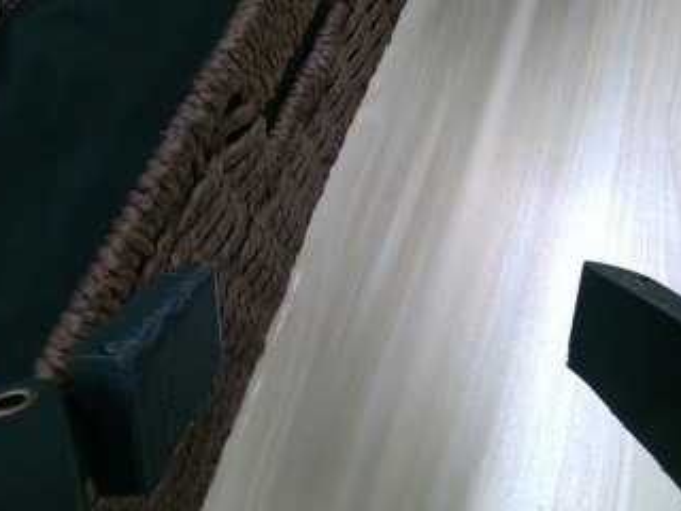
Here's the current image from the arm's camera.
Tell me the distance from the viewpoint to the cloth at (32, 160).

8.3 inches

Taking depth into account, what's the distance between the cloth at (32, 160) and the basket wall at (256, 192)?

4.7 inches

What's the z-distance of the basket wall at (256, 192) from the camera?

6.5 inches

how far away is the point at (560, 431) from the camera in this shot

7.3 inches

does the point at (477, 380) sit further than 10 inches away from the lens

no

From the camera, how far is the point at (388, 62)?

10.7 inches

Between the point at (186, 235) and the point at (556, 260), what's closest to the camera?

the point at (186, 235)

